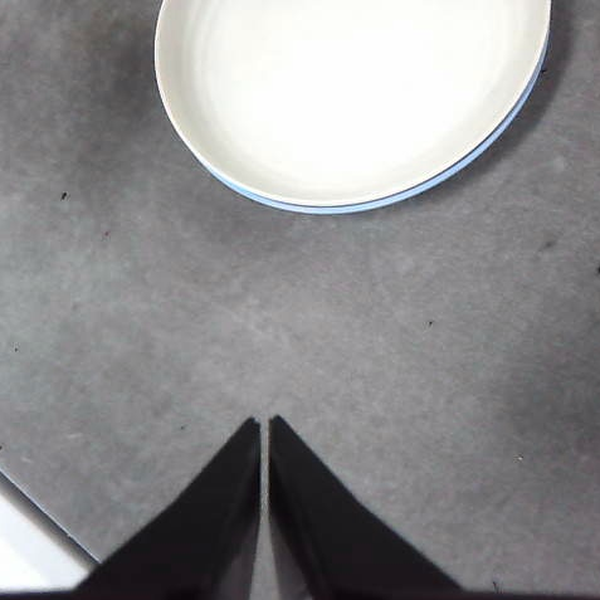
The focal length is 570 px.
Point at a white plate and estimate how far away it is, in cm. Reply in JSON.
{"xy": [320, 106], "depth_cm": 31.2}
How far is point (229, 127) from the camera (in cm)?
32.1
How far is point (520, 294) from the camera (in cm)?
26.5
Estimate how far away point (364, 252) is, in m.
0.293
